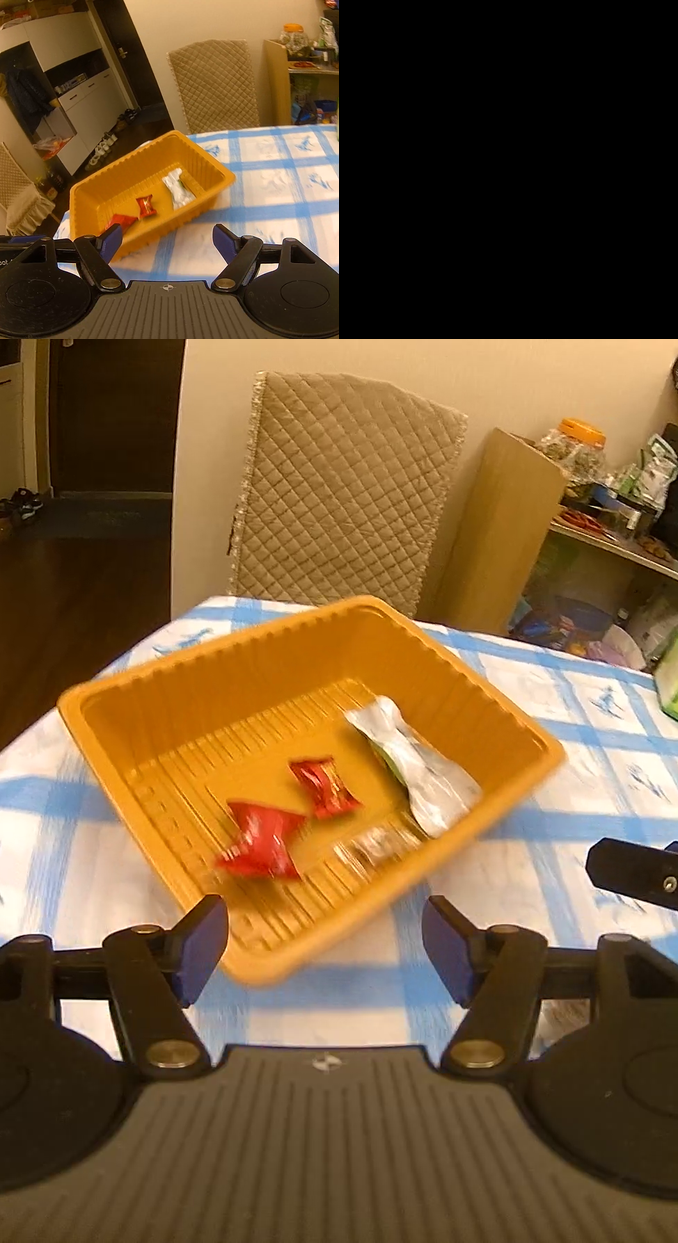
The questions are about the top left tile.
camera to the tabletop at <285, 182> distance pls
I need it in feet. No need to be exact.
1 ft
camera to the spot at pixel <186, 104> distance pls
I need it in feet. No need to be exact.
3 ft
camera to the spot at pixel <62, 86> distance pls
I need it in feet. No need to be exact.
7 ft
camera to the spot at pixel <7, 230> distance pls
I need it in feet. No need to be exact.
4 ft
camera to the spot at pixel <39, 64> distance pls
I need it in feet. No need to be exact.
5 ft
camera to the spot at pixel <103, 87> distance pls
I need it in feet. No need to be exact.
8 ft
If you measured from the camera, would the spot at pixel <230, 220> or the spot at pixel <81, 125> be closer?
The spot at pixel <230, 220>
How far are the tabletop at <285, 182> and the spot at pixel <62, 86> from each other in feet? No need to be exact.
9 ft
